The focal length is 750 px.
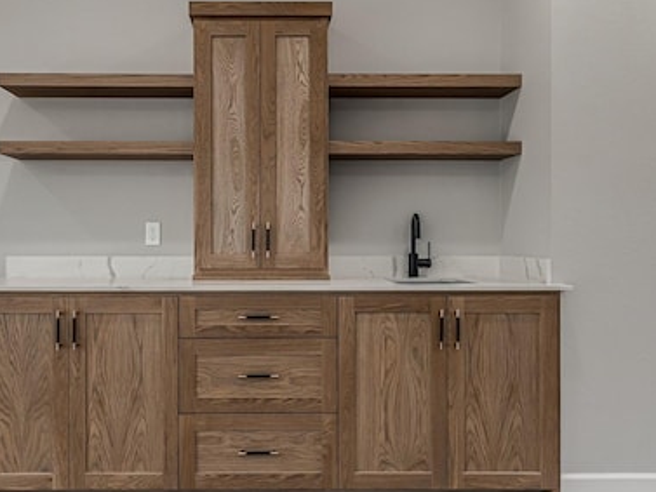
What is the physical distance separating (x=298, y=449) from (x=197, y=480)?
41 centimetres

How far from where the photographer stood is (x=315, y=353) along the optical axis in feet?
9.57

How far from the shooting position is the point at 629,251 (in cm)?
307

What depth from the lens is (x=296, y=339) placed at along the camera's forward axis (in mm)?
2915

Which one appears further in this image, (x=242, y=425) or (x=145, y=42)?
(x=145, y=42)

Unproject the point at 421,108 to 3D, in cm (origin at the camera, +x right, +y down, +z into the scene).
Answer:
(44, -66, 362)

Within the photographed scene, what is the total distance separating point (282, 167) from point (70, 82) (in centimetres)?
99

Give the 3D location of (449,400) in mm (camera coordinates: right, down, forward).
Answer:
(466, 599, 2959)

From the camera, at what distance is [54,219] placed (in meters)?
3.46

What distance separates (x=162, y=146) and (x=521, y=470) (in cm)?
198

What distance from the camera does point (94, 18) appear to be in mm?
3469

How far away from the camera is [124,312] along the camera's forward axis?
2.85m

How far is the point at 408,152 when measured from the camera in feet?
11.0

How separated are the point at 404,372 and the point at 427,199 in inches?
39.5

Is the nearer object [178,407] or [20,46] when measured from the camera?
[178,407]

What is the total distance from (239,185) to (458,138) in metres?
1.13

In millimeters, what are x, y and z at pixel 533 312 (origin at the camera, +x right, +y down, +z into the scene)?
(790, 256, 2991)

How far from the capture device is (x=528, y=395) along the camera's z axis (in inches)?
117

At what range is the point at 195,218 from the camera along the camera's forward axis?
3.16 m

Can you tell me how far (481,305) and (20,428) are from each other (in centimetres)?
185
